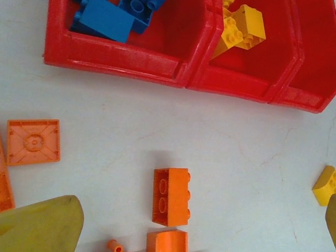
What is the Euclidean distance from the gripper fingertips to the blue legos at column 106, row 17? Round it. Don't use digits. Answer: seven inches
